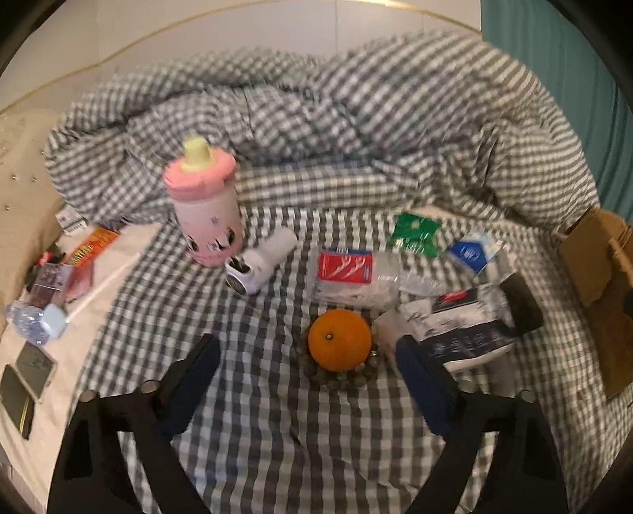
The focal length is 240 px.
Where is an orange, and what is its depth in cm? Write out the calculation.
Position in the image: (339, 336)
Edge pixels: (307, 340), (371, 340)
Size in the image = 371 - 307 = 64 px
Actual size ≈ 5.3 cm
Depth = focal length × actual size / size in the image = 240 × 5.3 / 64 = 19.9 cm
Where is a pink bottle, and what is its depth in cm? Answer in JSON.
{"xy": [198, 181], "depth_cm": 21.1}
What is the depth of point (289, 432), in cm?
16.6
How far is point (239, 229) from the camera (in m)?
0.306
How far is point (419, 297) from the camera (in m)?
0.258
